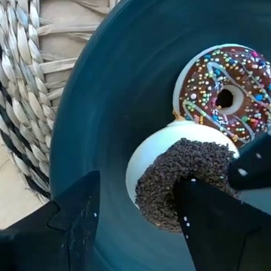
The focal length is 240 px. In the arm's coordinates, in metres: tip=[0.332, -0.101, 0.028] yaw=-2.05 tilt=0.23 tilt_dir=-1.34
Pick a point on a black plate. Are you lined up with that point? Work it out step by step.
Black plate: pixel (113, 113)
Where the gripper would land: (130, 180)
Offset right in the image ≈ -0.006 m
Offset up in the image ≈ 0.029 m
Image right, in the arm's axes = (cos(yaw), sin(yaw)) = (cos(-2.05), sin(-2.05)) = (-0.461, -0.887)
Image up, in the arm's axes = (-sin(yaw), cos(yaw)) = (0.887, -0.461)
Move = offset right · image right + offset up · image up = -0.006 · (-0.461, -0.887) + 0.029 · (0.887, -0.461) = (0.028, -0.008) m
New position = tip + move = (0.332, -0.101) + (0.028, -0.008) = (0.360, -0.109) m
Length of the move = √(0.028² + (-0.008)²) = 0.029 m
Lined up (within 0.02 m)? 0.029 ≥ 0.02, so no
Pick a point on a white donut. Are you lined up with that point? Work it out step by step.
White donut: pixel (181, 177)
Where the gripper would land: (130, 180)
Offset right in the image ≈ 0.013 m
Offset up in the image ≈ 0.009 m
Image right, in the arm's axes = (cos(yaw), sin(yaw)) = (cos(-2.05), sin(-2.05)) = (-0.461, -0.887)
Image up, in the arm's axes = (-sin(yaw), cos(yaw)) = (0.887, -0.461)
Move = offset right · image right + offset up · image up = 0.013 · (-0.461, -0.887) + 0.009 · (0.887, -0.461) = (0.002, -0.016) m
New position = tip + move = (0.332, -0.101) + (0.002, -0.016) = (0.334, -0.117) m
Length of the move = √(0.002² + (-0.016)²) = 0.016 m
Lined up (within 0.02 m)? 0.016 < 0.02, so yes
